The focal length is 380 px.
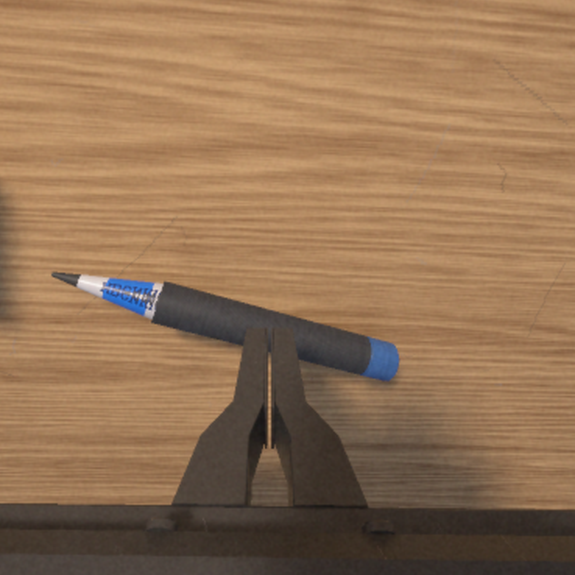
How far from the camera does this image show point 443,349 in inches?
6.63

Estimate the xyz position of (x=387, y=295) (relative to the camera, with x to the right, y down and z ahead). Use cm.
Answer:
(3.7, 0.1, 14.7)

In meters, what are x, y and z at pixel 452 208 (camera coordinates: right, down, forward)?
(0.053, -0.027, 0.125)

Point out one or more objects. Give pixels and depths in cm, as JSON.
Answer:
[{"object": "marker", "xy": [237, 317], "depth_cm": 13.3}]

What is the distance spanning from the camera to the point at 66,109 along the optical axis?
0.095 meters

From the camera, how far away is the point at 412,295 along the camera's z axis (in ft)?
0.486

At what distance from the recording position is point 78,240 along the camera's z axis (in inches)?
4.80

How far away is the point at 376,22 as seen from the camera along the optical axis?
0.089 metres

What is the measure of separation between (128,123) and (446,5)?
0.088m

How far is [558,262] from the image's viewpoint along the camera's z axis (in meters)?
0.143

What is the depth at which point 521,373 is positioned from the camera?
0.181 m

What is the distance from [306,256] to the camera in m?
0.133
